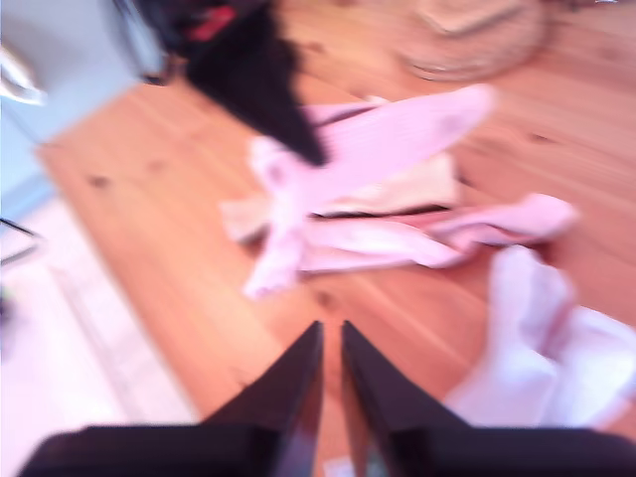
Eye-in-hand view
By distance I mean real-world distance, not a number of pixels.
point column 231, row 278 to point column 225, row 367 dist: 0.093 m
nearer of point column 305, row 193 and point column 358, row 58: Point column 305, row 193
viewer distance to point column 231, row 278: 0.441 m
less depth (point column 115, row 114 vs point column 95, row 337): Point column 95, row 337
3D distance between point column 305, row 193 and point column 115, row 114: 0.604 m
